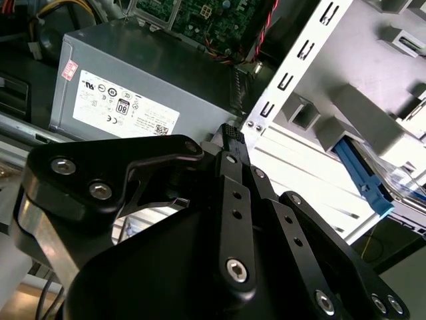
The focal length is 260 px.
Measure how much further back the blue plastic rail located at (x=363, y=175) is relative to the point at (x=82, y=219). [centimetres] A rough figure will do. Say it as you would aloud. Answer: twenty-one centimetres
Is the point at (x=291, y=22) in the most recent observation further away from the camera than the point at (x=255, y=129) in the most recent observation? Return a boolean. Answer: false
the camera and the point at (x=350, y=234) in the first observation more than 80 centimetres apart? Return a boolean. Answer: false
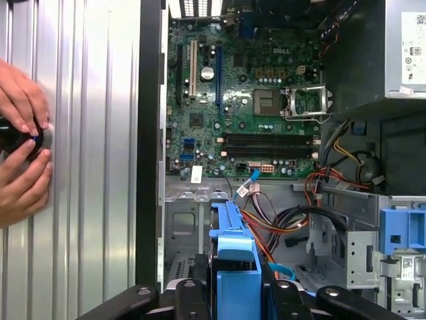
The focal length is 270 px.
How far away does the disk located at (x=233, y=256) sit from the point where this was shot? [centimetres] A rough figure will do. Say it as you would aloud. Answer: thirteen centimetres
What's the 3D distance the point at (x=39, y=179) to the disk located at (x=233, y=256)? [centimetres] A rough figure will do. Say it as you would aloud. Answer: thirty-nine centimetres
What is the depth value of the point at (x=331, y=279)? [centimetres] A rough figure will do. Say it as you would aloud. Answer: thirty-eight centimetres
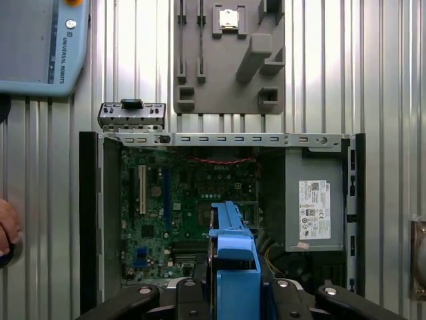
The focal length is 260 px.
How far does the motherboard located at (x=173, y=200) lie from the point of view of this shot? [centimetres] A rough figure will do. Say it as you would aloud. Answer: forty-eight centimetres
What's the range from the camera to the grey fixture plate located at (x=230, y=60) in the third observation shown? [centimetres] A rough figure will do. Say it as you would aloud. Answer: forty-nine centimetres
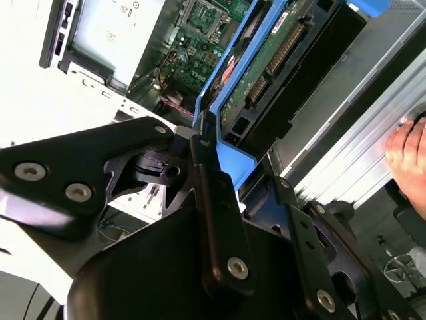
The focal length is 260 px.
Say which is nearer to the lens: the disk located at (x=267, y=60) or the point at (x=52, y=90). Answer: the disk located at (x=267, y=60)
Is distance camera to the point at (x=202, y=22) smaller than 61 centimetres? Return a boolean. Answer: true
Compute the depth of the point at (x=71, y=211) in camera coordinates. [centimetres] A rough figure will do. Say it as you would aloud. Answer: six centimetres
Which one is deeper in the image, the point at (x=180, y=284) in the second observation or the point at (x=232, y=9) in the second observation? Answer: the point at (x=232, y=9) in the second observation
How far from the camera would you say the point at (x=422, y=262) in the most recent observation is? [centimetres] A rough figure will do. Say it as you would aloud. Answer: ninety-three centimetres
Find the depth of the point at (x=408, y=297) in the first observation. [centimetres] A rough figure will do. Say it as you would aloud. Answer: one hundred fifty-eight centimetres
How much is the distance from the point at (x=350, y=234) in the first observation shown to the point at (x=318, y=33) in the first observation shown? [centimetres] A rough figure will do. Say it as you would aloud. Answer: forty-five centimetres
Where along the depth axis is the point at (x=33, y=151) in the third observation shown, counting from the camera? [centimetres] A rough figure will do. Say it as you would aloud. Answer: forty-eight centimetres
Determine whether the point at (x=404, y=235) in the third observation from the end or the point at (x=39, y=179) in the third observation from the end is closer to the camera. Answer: the point at (x=404, y=235) in the third observation from the end
